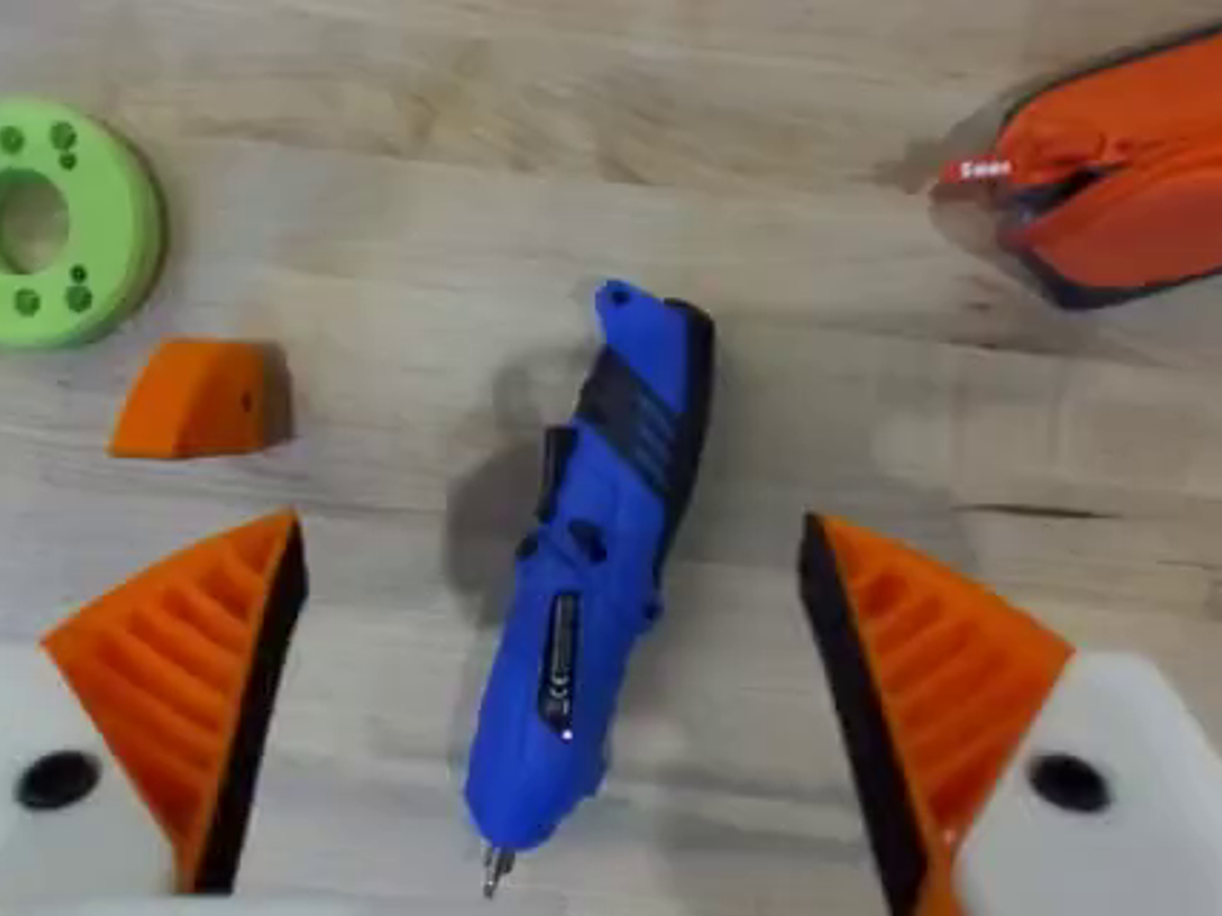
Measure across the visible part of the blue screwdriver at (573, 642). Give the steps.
Real size: about 19.7 cm
Edge pixels: (522, 849), (659, 299)
Apparent size = sqrt((659 - 522)^2 + (849 - 299)^2) = 567 px
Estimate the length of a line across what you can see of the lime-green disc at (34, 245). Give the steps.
Real size: about 8.6 cm
Edge pixels: (34, 101), (34, 347)
Apparent size = 347 - 101 = 246 px
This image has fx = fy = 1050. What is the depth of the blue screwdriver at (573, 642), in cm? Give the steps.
Distance from the camera = focal length * real size / apparent size = 1050 * 19.7 / 567 = 36.5 cm
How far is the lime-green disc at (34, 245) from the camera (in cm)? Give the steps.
Distance from the camera = focal length * real size / apparent size = 1050 * 8.6 / 246 = 36.7 cm
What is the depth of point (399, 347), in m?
0.392
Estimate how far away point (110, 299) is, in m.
0.373
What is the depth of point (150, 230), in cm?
37.9
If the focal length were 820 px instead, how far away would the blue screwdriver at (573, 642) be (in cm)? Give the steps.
Distance from the camera = focal length * real size / apparent size = 820 * 19.7 / 567 = 28.5 cm
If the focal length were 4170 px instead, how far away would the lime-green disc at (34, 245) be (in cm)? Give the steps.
Distance from the camera = focal length * real size / apparent size = 4170 * 8.6 / 246 = 145.8 cm
